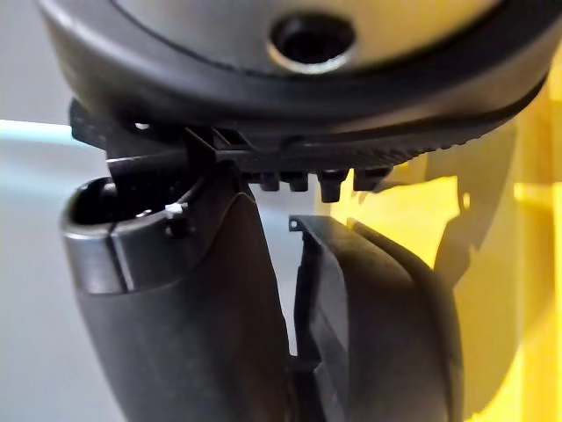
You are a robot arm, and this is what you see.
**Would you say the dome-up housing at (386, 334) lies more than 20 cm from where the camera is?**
Nope.

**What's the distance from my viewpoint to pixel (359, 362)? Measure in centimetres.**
10.8

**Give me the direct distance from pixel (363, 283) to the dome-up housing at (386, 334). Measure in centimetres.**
2.3

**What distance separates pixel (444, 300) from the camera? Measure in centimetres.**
11.6

